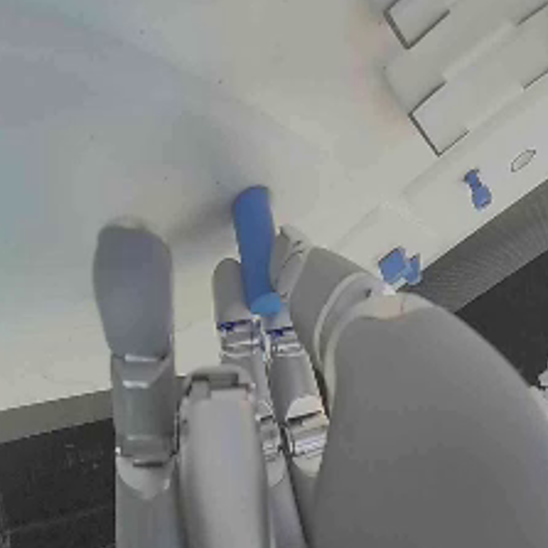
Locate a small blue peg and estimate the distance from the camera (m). (x=251, y=242), 0.129 m
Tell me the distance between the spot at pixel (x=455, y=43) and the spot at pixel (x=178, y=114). 0.095 m
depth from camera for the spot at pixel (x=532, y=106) 0.151 m
